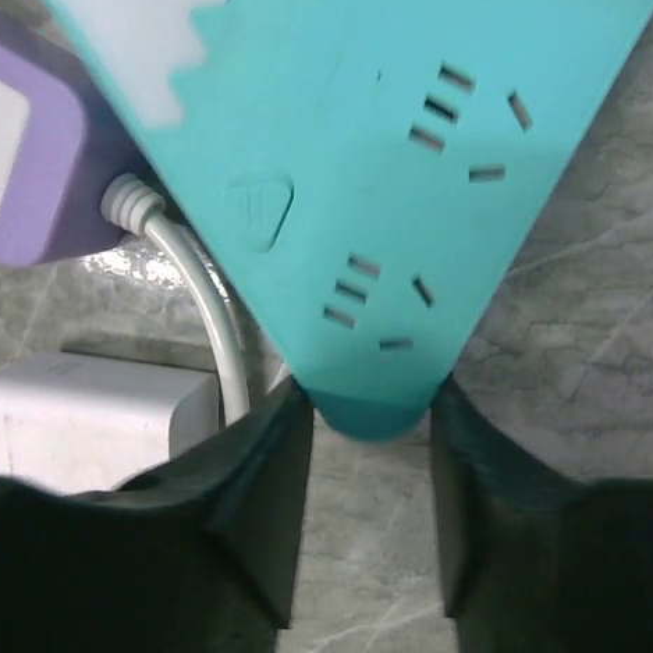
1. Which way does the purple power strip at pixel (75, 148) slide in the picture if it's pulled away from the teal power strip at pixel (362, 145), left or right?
left
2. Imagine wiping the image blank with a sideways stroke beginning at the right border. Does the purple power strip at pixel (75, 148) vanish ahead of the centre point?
no
